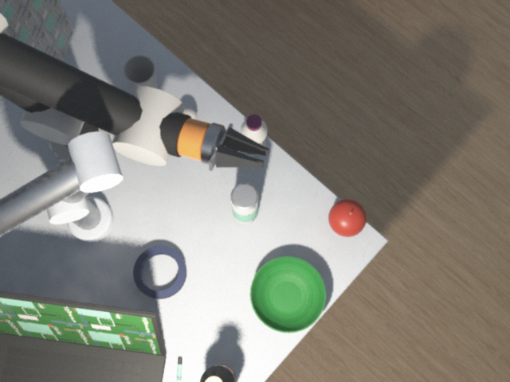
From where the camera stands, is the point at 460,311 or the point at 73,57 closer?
the point at 73,57

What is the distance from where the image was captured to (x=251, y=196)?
113.0 centimetres

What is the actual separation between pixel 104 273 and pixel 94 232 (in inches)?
3.40

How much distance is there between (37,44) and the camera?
3.982 ft

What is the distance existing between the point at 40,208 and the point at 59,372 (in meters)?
0.378

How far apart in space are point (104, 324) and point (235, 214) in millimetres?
324

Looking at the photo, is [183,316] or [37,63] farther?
[183,316]

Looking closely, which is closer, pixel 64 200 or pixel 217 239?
pixel 64 200

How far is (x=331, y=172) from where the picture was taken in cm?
226.5

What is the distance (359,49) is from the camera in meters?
2.400

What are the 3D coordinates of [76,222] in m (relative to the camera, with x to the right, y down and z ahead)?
(-0.338, 0.060, 1.143)

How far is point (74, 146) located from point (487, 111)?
6.038 feet

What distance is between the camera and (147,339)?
109.5 cm

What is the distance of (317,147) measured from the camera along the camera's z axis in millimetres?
2290

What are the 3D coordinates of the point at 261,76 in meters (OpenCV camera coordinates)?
(0.027, -0.452, 2.368)

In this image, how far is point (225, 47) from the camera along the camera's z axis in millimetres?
2400

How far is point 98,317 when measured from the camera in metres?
1.031

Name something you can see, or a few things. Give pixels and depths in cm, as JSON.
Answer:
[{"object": "bottle", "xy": [255, 131], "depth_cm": 117.4}]
